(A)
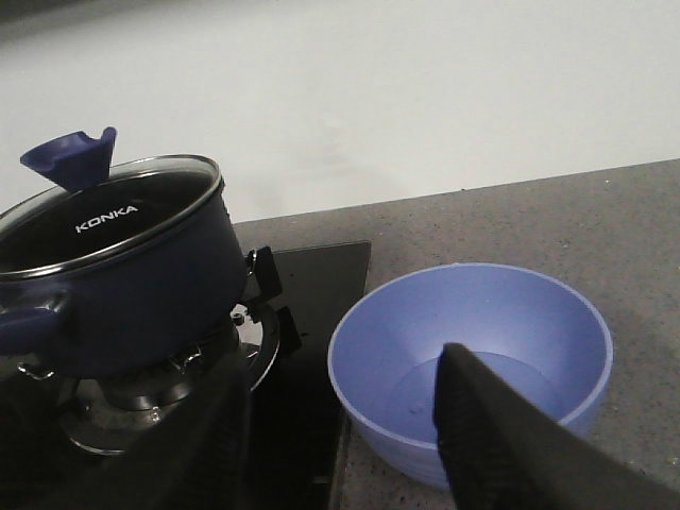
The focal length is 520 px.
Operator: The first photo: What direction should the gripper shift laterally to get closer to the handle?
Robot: Left.
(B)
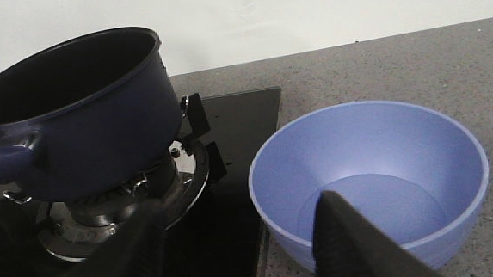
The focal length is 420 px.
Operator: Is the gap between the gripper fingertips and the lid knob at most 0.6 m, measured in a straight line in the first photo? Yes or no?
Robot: Yes.
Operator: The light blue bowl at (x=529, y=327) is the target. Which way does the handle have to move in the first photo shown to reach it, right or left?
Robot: Right.
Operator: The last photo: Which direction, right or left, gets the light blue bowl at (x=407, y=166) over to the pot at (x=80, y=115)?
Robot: Left.
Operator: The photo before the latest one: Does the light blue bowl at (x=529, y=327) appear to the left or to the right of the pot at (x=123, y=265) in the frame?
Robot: Right.
